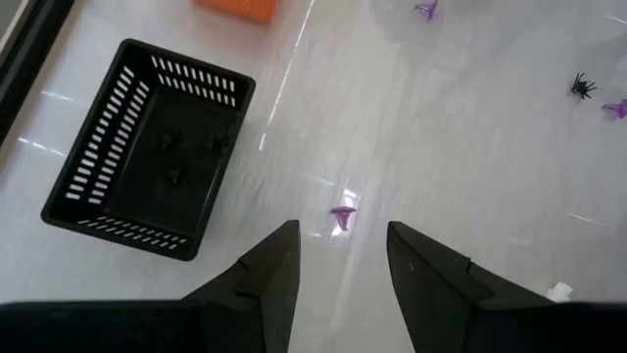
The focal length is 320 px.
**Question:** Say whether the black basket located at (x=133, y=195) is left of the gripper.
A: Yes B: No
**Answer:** A

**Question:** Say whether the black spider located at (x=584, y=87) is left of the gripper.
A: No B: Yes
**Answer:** A

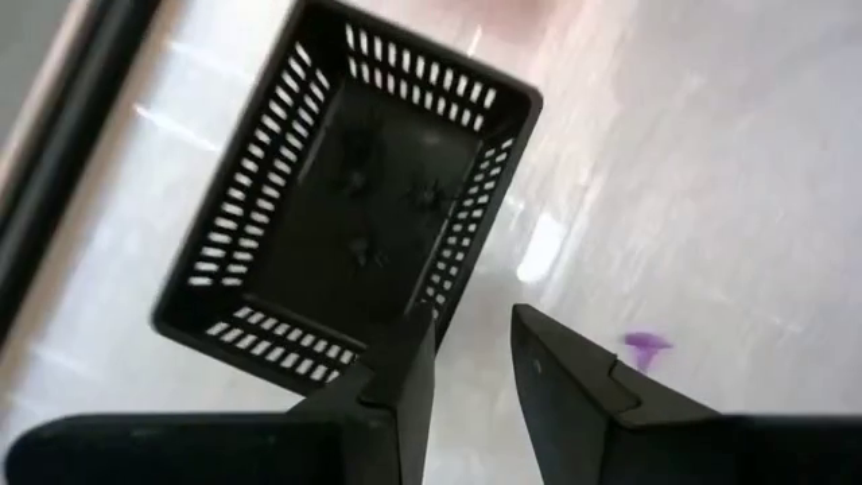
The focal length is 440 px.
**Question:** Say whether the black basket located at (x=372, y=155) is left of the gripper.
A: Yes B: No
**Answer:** A

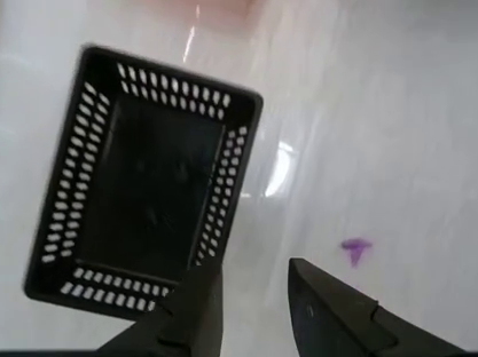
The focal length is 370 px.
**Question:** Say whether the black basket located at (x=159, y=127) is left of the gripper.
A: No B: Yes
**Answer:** B

